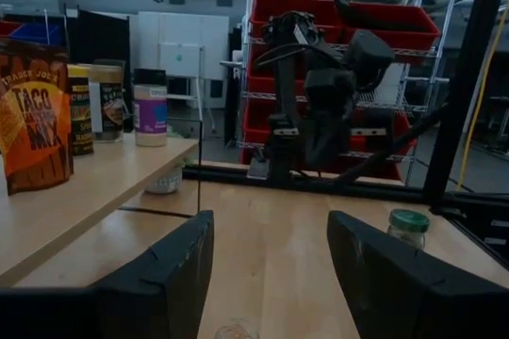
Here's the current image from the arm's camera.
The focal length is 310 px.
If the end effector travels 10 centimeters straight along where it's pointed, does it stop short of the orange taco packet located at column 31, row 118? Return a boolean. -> true
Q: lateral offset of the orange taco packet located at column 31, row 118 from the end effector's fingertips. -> left 19.0 centimeters
